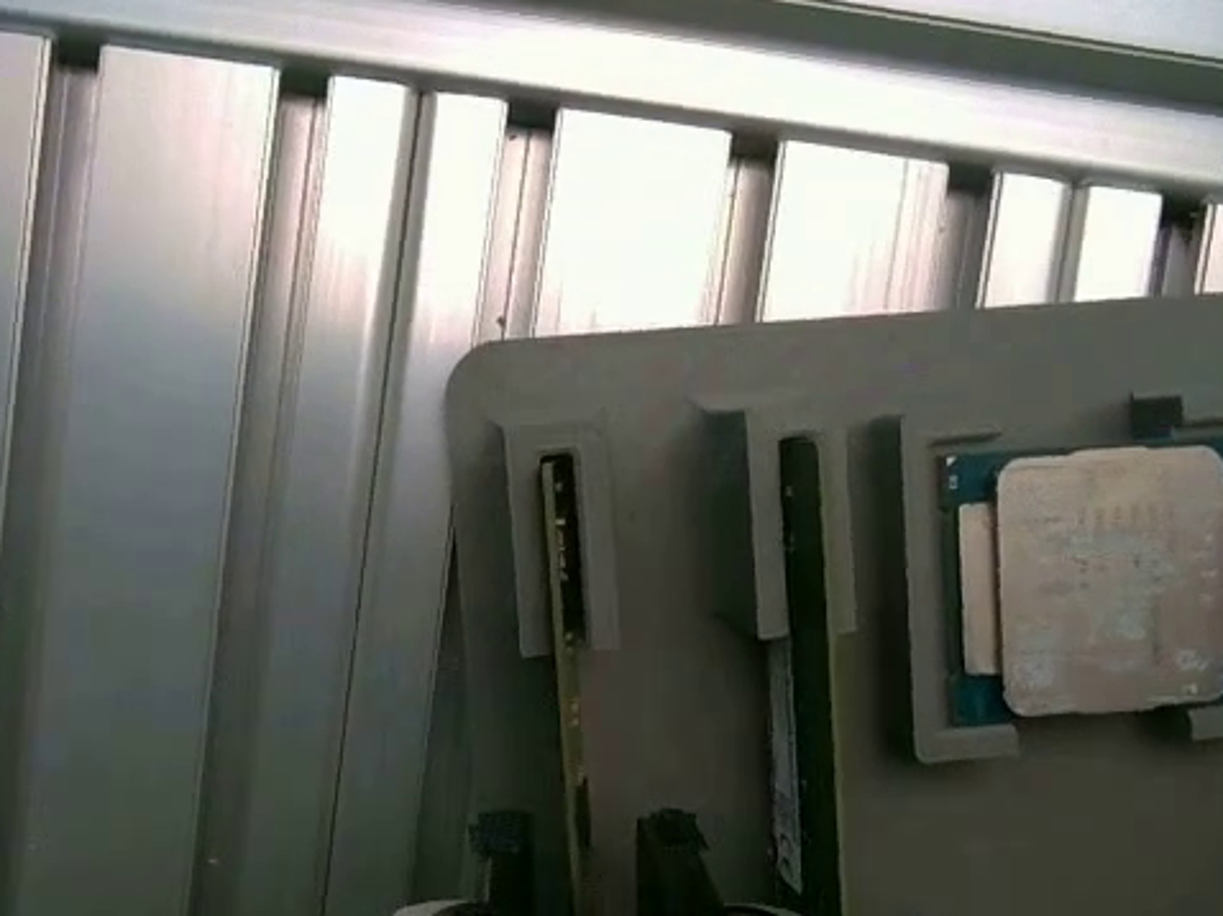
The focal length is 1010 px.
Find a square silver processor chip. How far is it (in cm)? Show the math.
Position in the image: (1124, 607)
Endpoints: (1119, 448), (1125, 709)
Size in pixels = √((1125 − 1119)² + (709 − 448)²) = 261 px
True size ≈ 4.3 cm
Distance = focal length × true size / size in pixels = 1010 × 4.3 / 261 = 16.6 cm
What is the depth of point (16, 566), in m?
0.179
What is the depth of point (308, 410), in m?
0.179
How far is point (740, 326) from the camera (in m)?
0.174
